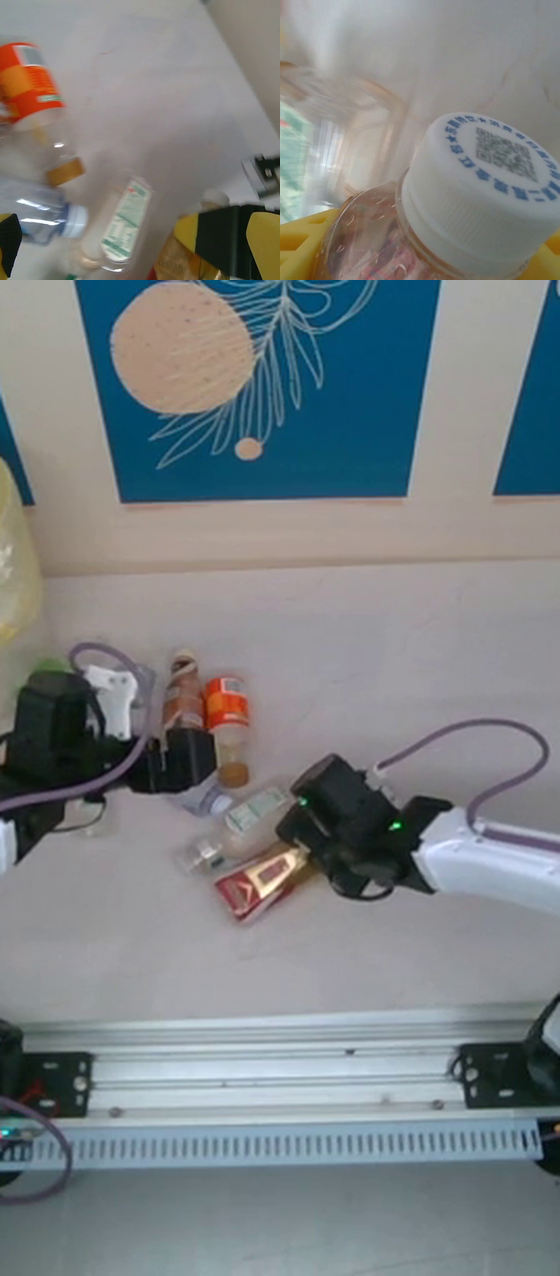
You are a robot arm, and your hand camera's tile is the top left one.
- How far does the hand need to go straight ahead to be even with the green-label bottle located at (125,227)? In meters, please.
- Approx. 0.092 m.
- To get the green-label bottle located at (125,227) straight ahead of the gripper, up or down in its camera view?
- The gripper should go down.
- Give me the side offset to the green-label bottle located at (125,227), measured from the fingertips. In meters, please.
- Looks like 0.006 m to the left.
